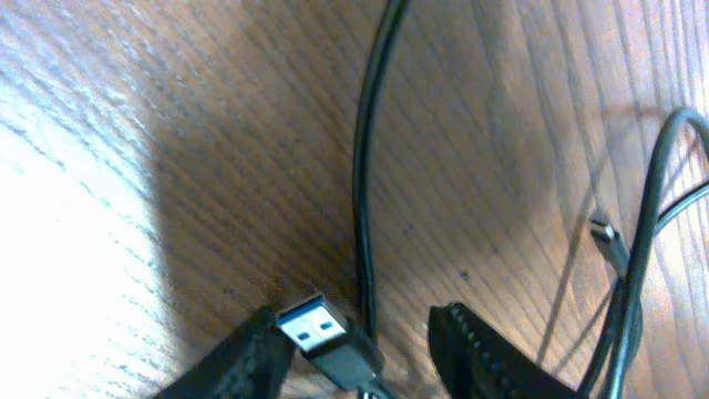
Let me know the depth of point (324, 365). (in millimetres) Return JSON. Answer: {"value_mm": 96}
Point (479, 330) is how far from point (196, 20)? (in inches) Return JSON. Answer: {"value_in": 3.3}
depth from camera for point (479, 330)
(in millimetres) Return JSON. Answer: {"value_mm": 73}
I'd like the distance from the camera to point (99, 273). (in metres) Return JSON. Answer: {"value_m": 0.076}
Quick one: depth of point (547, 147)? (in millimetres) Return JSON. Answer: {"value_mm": 122}
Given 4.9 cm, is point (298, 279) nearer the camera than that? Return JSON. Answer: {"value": false}
